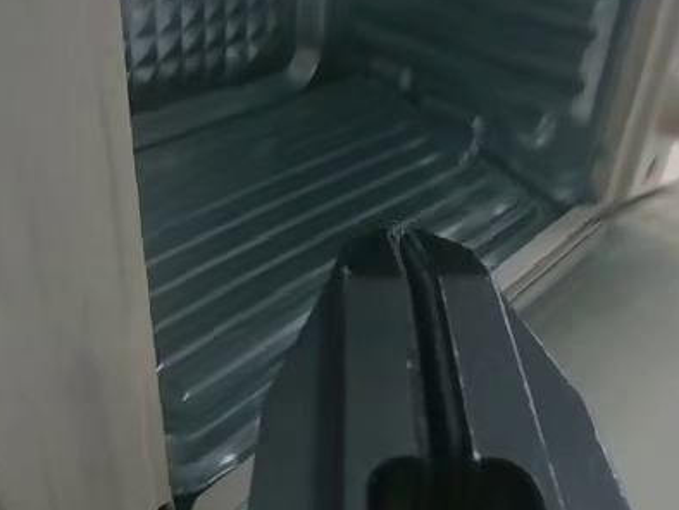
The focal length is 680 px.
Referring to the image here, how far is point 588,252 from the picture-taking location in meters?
0.33

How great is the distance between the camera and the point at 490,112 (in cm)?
35.7

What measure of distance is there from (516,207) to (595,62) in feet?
0.25

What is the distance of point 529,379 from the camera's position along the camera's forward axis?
68mm

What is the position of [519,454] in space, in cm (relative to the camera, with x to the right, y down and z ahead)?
(1.6, 1.8, 6.1)

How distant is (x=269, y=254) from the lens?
276mm

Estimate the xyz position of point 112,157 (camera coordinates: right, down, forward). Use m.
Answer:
(-0.032, -0.014, 0.097)

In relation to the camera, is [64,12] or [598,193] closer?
[64,12]

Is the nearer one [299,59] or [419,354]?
[419,354]

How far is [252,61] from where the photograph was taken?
0.40 meters

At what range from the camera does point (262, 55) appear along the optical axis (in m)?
0.40

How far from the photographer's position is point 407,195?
322 mm

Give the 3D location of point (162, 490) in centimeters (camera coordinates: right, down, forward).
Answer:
(-3.6, 4.8, 14.1)

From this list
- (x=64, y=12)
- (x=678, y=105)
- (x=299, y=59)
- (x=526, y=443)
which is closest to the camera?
(x=526, y=443)

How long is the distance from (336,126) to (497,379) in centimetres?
31.3

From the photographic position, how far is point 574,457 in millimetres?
63

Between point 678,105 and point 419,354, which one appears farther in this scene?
point 678,105

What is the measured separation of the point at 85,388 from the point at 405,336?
0.238 feet

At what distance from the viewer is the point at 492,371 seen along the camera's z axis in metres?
0.07

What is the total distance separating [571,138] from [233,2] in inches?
7.87

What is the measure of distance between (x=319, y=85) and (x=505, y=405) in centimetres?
36.1

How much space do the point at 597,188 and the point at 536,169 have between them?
0.105ft

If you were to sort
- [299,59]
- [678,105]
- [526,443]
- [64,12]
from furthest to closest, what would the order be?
[299,59]
[678,105]
[64,12]
[526,443]
